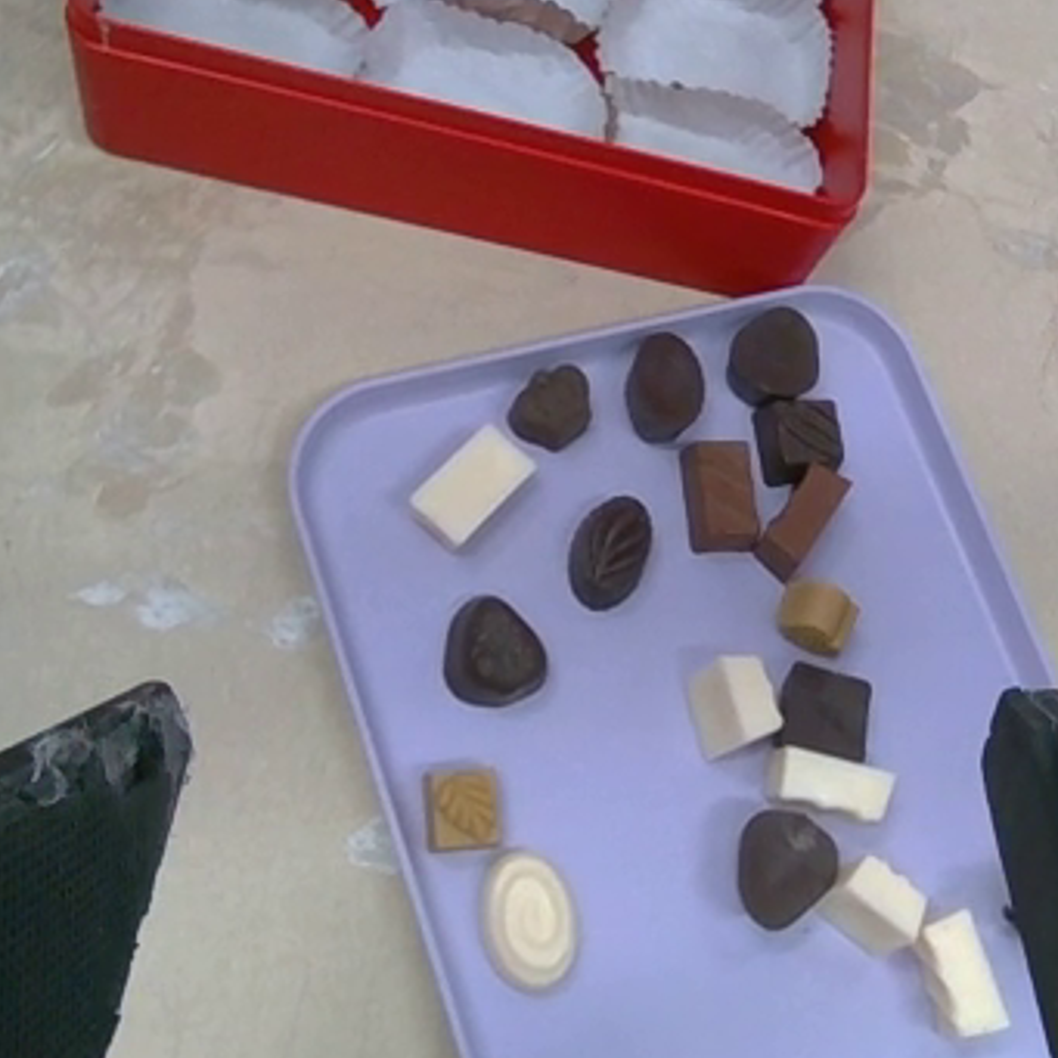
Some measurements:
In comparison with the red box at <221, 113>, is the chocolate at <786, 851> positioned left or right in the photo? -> right
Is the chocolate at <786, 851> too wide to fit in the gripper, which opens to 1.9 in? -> No.
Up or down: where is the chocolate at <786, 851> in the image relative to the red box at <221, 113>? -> down
